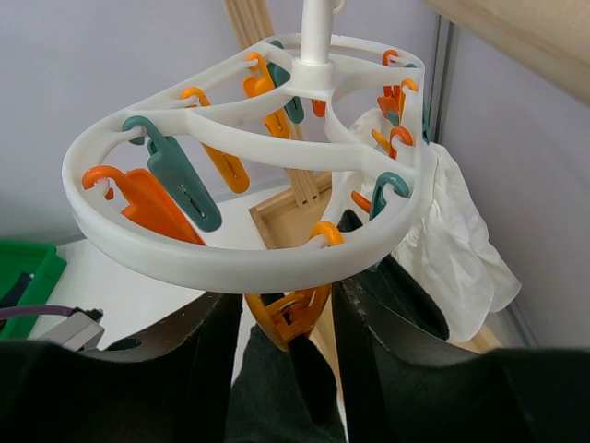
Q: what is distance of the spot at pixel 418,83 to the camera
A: ~8.4in
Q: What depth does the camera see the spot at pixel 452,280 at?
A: ~14.1in
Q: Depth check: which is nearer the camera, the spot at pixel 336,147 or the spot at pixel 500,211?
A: The spot at pixel 336,147
